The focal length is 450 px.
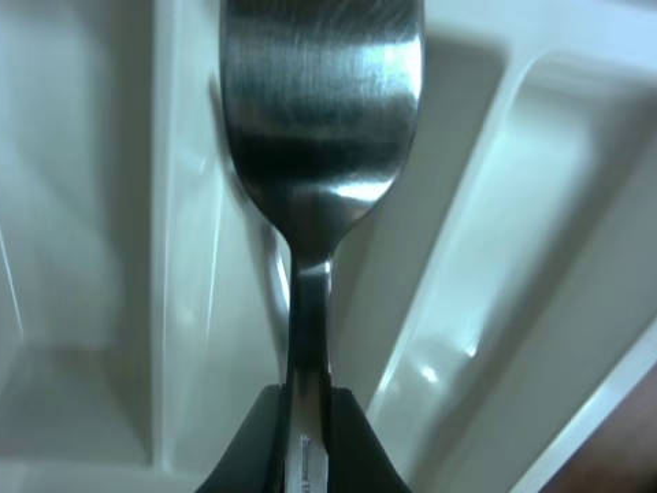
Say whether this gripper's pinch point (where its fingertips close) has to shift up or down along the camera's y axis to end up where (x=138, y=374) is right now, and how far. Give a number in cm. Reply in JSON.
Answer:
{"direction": "down", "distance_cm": 4.1}

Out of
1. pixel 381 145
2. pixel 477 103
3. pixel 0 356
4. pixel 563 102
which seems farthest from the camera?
pixel 0 356

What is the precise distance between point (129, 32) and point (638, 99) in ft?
0.66

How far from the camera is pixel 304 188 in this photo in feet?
0.25

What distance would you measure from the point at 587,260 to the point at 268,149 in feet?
0.66

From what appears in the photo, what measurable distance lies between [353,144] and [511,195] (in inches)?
6.10

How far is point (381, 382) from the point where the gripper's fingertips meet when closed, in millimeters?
118

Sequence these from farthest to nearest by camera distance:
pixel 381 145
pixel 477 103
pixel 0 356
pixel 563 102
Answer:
1. pixel 0 356
2. pixel 563 102
3. pixel 477 103
4. pixel 381 145

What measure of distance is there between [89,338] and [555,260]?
256mm

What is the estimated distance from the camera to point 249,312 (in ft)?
0.79

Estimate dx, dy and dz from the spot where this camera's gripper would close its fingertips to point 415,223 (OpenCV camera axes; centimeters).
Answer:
(4.0, -4.4, 8.7)

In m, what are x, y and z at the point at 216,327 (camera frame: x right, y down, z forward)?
(-0.063, 0.046, 0.249)

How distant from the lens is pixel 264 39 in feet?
0.22

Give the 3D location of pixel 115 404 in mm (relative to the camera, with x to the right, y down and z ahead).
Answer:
(-124, 92, 250)

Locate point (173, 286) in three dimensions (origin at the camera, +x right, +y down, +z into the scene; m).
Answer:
(-0.065, 0.017, 0.183)

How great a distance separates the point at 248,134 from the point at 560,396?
0.23m

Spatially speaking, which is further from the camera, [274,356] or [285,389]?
[274,356]

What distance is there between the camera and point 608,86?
0.18 m

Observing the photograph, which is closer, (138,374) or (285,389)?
(285,389)

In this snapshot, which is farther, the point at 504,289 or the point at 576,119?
the point at 504,289

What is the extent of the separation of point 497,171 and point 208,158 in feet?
0.42

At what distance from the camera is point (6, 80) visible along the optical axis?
17.0 cm

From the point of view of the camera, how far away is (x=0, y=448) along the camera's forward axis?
23.2 centimetres

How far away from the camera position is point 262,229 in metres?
0.21

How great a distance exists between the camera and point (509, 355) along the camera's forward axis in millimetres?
262

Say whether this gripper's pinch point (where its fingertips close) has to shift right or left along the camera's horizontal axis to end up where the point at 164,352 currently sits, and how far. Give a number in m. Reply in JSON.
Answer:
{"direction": "left", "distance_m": 0.068}

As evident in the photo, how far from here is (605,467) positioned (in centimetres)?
33.6
